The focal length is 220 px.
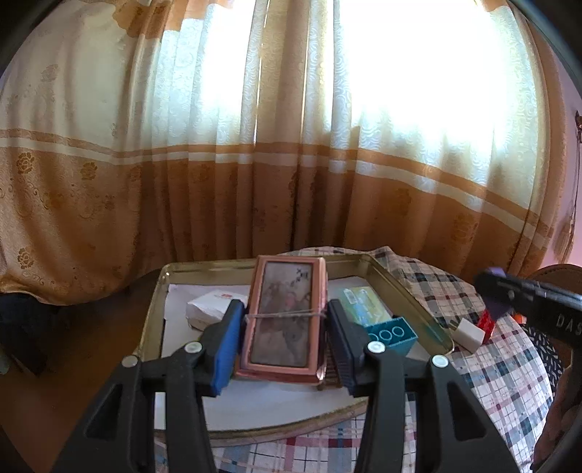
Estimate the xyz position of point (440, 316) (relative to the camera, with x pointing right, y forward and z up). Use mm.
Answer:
(236, 267, -101)

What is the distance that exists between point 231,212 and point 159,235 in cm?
58.6

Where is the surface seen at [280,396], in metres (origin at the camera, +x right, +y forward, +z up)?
(-0.004, 0.164, -0.128)

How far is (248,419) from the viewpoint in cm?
14.1

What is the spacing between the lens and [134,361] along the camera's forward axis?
0.201 feet

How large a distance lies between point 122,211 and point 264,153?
0.751 m

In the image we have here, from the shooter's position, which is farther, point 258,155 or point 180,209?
point 180,209

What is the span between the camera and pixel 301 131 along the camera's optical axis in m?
0.540

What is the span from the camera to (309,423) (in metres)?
0.111

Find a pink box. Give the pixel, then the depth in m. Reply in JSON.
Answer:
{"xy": [286, 320], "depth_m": 0.106}

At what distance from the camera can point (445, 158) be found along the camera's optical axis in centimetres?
42.4

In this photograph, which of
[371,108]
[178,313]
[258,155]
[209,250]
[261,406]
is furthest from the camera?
[209,250]

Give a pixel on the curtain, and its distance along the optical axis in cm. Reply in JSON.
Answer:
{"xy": [291, 127], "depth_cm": 52.6}

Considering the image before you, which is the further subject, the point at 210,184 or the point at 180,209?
the point at 180,209

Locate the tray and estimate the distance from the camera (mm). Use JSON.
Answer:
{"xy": [156, 320], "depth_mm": 190}

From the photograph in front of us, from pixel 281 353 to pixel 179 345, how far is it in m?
0.152

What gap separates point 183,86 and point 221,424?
1.041 m

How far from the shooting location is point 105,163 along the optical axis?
677 mm

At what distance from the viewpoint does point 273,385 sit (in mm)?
172

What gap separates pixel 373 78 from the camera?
1.308ft
